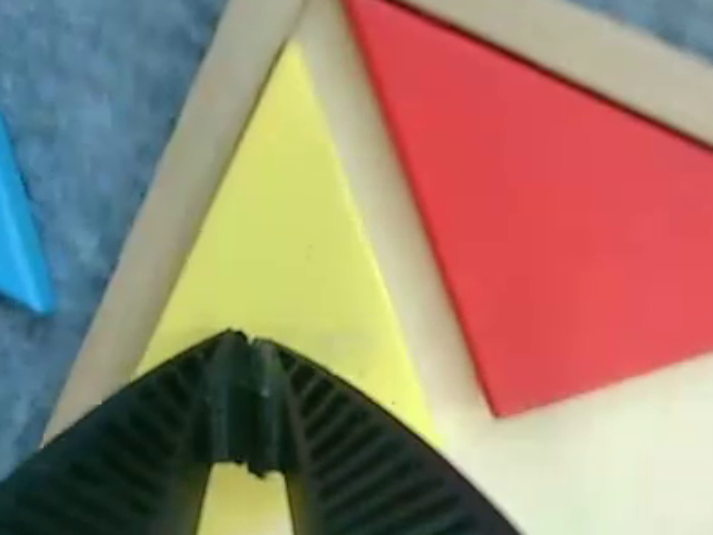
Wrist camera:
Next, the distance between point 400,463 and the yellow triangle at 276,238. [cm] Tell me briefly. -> A string stretched from point 400,463 to the yellow triangle at 276,238 would measure 4.0 cm.
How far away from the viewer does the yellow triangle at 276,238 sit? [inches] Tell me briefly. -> In this image, the depth of the yellow triangle at 276,238 is roughly 4.8 in.
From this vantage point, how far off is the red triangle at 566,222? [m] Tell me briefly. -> The distance from the camera to the red triangle at 566,222 is 0.121 m.
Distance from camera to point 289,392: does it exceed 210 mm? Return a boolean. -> False
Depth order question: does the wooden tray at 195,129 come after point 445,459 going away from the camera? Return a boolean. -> True
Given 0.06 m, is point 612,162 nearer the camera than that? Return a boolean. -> False
